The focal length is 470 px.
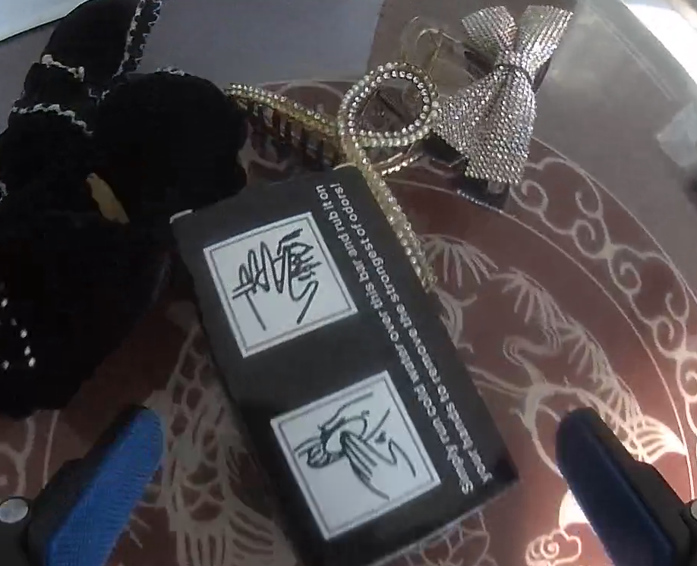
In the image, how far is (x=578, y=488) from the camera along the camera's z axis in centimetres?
9.2

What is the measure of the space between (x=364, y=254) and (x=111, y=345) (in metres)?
0.067

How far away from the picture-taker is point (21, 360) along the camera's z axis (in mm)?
82

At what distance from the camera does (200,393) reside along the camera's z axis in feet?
0.443

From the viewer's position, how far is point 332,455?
10.2 centimetres

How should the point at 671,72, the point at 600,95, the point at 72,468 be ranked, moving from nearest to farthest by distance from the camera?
the point at 72,468 → the point at 600,95 → the point at 671,72

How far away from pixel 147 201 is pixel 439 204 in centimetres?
10.8

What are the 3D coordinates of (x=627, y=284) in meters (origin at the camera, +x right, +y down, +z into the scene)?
(0.122, 0.001, 0.178)

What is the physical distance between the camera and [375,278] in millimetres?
120

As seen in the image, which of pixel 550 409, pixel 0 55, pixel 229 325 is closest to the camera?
pixel 229 325

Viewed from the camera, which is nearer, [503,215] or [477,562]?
[477,562]

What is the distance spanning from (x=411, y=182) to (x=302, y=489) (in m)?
0.123

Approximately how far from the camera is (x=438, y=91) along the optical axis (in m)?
0.153

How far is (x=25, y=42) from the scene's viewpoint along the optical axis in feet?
0.595

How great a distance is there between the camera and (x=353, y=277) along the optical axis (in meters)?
0.119

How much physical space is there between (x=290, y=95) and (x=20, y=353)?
0.491 feet

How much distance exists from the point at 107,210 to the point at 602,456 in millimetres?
134

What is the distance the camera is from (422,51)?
15.8cm

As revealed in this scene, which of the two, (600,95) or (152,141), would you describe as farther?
(600,95)

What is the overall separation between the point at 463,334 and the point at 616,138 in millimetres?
157

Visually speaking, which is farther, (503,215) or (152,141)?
(503,215)

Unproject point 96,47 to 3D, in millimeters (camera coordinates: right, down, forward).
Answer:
(-88, -81, 130)

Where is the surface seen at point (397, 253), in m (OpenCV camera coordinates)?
(0.013, -0.008, 0.125)
